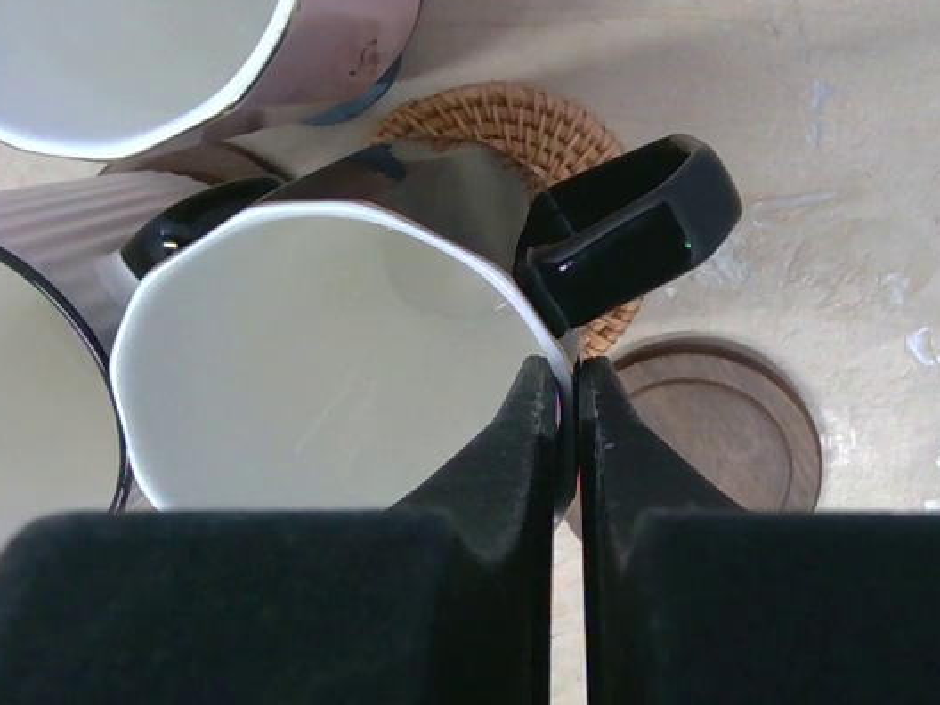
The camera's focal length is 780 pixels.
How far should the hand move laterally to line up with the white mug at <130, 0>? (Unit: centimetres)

9 centimetres left.

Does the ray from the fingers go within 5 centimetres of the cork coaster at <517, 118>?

Yes.

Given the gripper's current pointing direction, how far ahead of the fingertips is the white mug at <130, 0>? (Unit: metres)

0.07 metres.

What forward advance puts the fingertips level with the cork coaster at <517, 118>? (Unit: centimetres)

10 centimetres.

